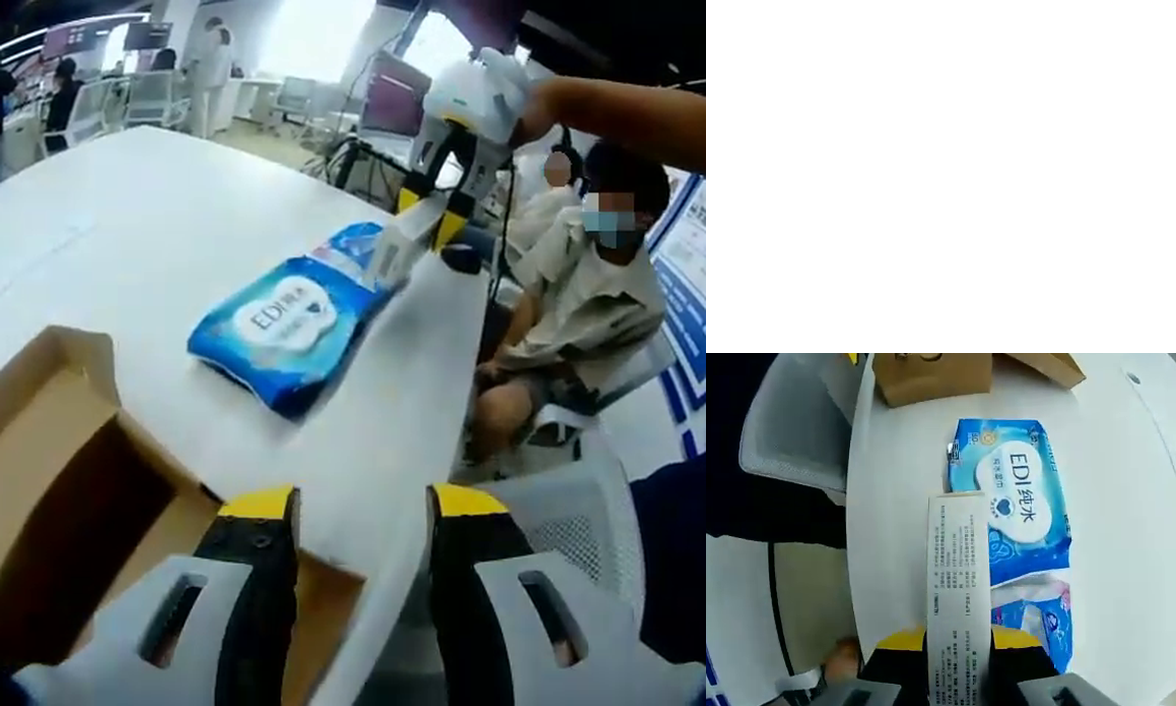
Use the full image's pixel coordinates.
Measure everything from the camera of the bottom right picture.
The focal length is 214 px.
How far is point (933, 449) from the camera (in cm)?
26.2
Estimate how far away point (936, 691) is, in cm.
7.4
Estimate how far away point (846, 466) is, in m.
0.282
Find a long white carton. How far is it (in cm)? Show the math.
Pixel: (958, 610)
Endpoints: (927, 614), (990, 614)
Size in pixels = 990 - 927 = 63 px
Physical size ≈ 2.7 cm
Distance = focal length * physical size / size in pixels = 214 * 2.7 / 63 = 9.2 cm
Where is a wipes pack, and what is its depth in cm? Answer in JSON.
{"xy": [1013, 502], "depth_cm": 20.5}
